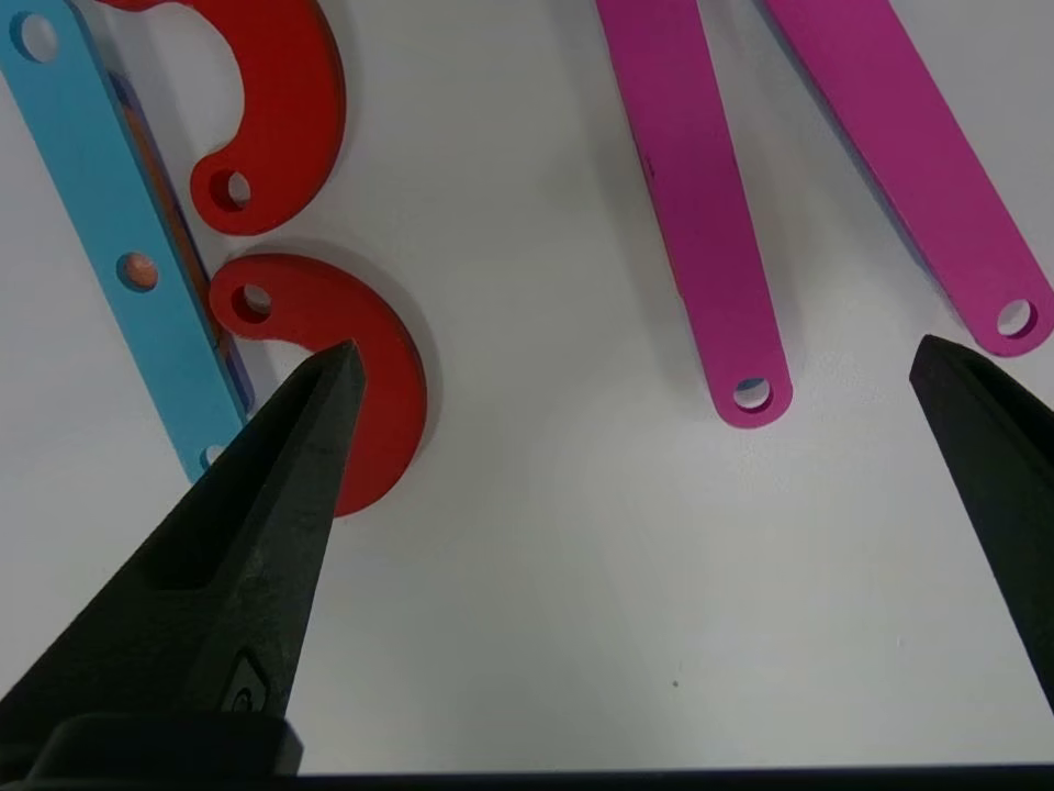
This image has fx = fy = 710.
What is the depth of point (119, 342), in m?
0.184
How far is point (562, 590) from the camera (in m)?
0.208
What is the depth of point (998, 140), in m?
0.163
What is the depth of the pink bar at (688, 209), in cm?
16.0
